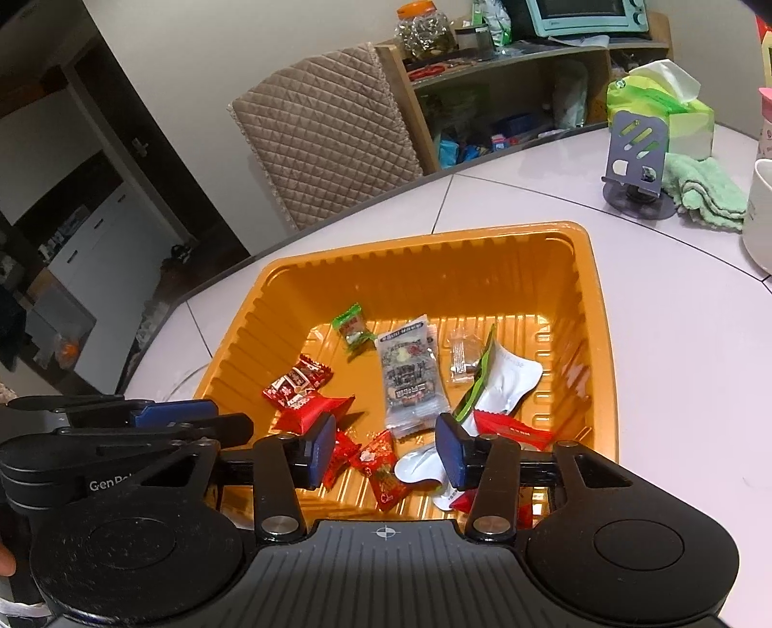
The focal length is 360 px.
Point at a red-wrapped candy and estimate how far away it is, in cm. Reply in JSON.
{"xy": [309, 374], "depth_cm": 29.2}
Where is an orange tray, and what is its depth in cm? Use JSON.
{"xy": [529, 280], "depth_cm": 24.6}
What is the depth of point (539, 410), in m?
0.215
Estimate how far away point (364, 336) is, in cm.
30.0
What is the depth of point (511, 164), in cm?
41.7
